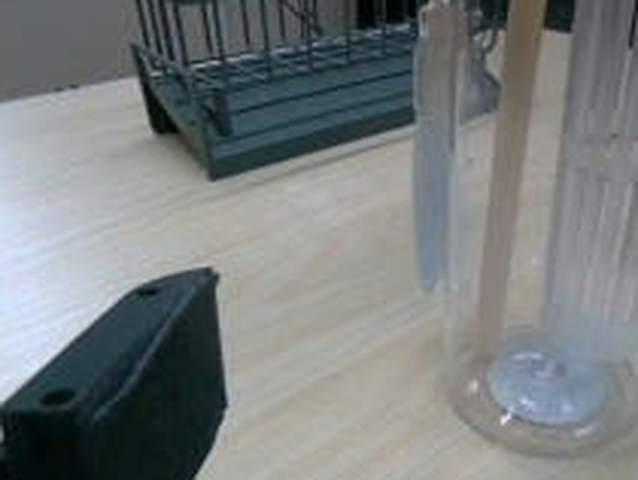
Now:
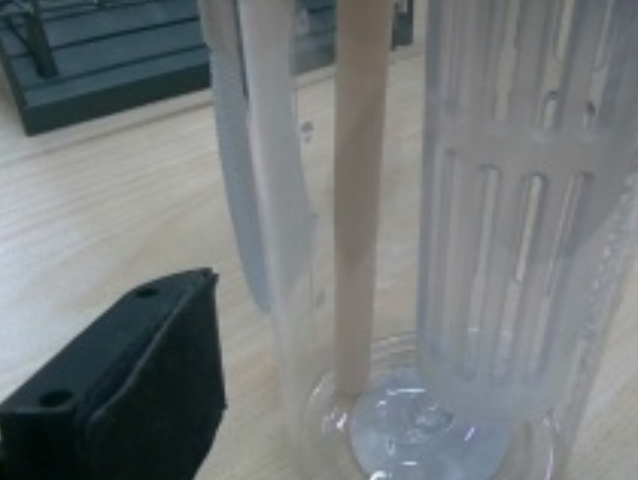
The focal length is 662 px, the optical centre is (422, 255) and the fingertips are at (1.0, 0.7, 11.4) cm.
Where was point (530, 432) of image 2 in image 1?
[620, 385]
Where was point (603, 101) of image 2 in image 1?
out of view
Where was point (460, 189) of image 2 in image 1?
[583, 195]
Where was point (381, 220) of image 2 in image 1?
[517, 230]
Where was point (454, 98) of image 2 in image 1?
[583, 135]
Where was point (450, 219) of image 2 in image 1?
[580, 213]
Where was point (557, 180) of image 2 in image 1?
out of view
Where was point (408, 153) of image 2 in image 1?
[537, 185]
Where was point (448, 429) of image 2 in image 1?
[560, 380]
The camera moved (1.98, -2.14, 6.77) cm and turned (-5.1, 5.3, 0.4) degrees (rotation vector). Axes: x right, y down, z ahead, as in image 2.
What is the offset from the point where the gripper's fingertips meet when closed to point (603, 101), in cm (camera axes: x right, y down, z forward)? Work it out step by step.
Same point in image 1: out of view, so can't triangulate
Depth: about 9.4 cm
Right of the camera = (x - centre x) * depth / focal length = (603 - 422) * 9.4 / 662 = 2.6 cm
Down from the camera = (y - centre y) * depth / focal length = (101 - 255) * 9.4 / 662 = -2.2 cm
From the fingertips = (right, down, depth) - fingertips = (2.6, -2.2, 9.4) - (1.0, 0.7, 11.4) = (1.6, -2.9, -2.0) cm
Would the fingertips close on that exact spot? no
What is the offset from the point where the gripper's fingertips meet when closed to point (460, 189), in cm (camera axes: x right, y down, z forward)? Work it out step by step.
Same point in image 1: (583, 195)
Lens distortion: small
With the camera's turn undone = (583, 195) rotated by (5.1, -5.3, -0.4) degrees = (520, 136)
Disparity in x = 520 - 460 = 60 px
Pixels from centre = 520 - 422 = 98 px
Depth = (focal length * move right - pixels from centre * move ahead) / disparity = (662 * 1.98 - 98 * 6.77) / 60 = (1310.76 - 663.46) / 60 = 647.3 / 60 = 10.8 cm
Right of the camera = (x - centre x) * depth / focal length = (460 - 422) * 10.8 / 662 = 0.6 cm
Down from the camera = (y - centre y) * depth / focal length = (189 - 255) * 10.8 / 662 = -1.1 cm
From the fingertips = (right, down, depth) - fingertips = (0.6, -1.1, 10.8) - (1.0, 0.7, 11.4) = (-0.4, -1.8, -0.6) cm
Would the fingertips close on that exact spot? no
